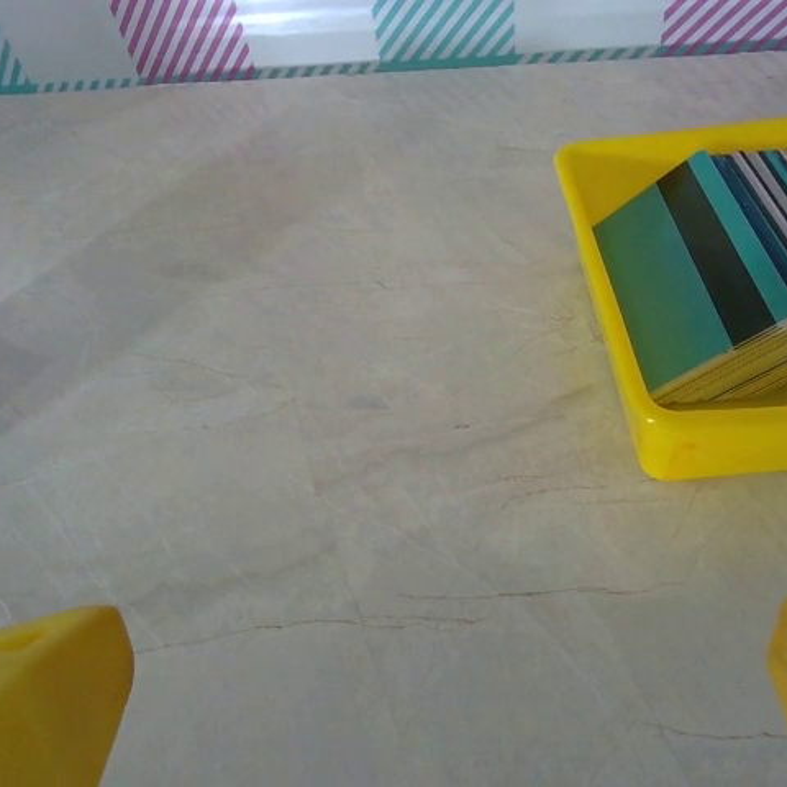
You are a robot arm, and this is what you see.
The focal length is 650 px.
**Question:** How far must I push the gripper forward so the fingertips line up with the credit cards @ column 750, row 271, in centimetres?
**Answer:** about 11.8 centimetres

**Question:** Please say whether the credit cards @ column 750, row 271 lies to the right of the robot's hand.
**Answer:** yep

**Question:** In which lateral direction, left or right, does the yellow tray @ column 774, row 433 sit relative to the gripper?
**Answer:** right

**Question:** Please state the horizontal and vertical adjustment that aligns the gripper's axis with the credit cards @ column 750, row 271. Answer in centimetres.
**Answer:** 9.0 centimetres to the right, 2.2 centimetres up

